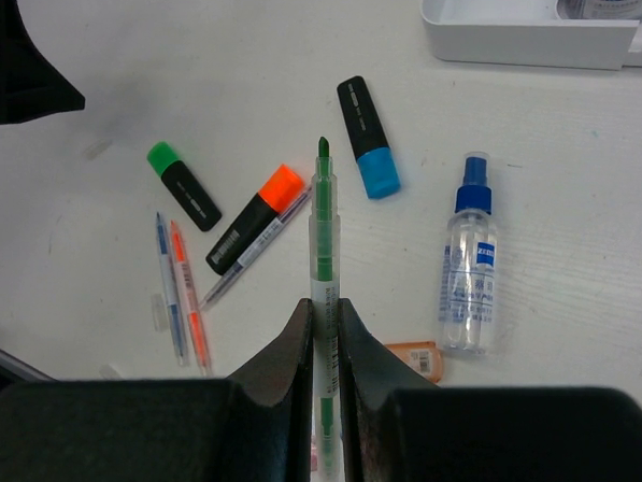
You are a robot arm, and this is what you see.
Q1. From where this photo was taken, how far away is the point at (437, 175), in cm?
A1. about 30.5 centimeters

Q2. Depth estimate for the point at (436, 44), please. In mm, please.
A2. about 311 millimeters

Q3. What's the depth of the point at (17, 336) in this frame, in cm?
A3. about 44.4 centimeters

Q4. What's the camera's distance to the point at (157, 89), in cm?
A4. about 44.7 centimeters

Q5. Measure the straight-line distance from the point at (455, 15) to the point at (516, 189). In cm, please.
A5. about 15.2 centimeters

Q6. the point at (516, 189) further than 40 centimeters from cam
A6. no

